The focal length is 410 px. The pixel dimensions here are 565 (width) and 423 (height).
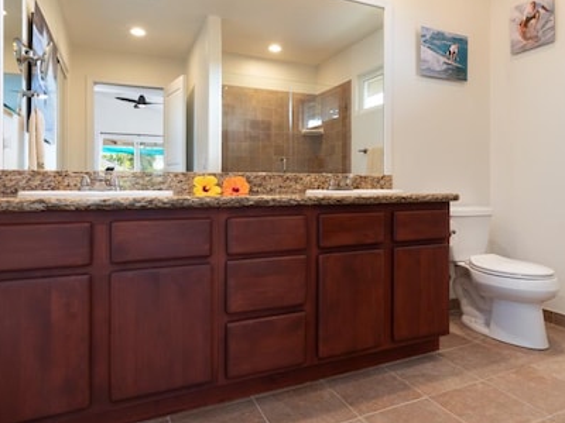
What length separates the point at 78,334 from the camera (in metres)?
1.48

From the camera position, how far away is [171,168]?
214cm

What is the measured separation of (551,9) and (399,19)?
3.22 ft

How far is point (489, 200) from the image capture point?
9.51ft

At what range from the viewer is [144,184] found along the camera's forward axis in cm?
209

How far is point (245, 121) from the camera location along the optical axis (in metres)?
2.29

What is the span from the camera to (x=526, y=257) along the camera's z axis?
2.66 metres

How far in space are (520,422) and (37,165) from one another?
2245 mm

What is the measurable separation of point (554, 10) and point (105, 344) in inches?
120

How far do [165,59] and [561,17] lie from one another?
2.41 m

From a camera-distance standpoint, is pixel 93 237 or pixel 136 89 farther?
pixel 136 89

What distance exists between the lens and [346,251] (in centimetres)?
184

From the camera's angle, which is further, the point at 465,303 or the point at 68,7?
the point at 465,303

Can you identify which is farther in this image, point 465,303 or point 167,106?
point 465,303

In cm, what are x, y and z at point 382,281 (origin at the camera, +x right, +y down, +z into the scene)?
(48, 33, 191)

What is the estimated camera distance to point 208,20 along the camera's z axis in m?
2.18

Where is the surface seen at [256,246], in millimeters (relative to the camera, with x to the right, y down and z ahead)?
(-96, 134, 1675)

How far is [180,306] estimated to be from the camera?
5.19ft

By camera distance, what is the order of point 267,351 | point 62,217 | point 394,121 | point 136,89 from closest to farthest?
point 62,217 → point 267,351 → point 136,89 → point 394,121

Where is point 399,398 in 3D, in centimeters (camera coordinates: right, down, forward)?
(50, 78, 173)

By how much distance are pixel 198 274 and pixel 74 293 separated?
397mm

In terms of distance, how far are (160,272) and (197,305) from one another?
0.18 meters

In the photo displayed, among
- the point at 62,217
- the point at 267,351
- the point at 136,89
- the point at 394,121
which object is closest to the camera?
the point at 62,217
